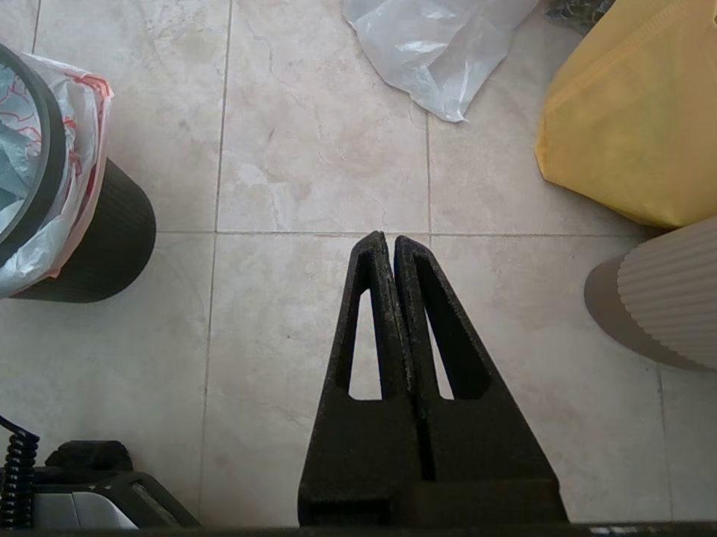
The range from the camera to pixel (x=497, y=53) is 716 millimeters.
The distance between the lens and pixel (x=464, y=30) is 656 millimeters.
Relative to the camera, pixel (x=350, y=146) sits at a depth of 700 millimeters.
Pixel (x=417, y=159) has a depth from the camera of 696 millimeters.
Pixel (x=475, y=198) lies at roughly 685 millimeters from the camera.
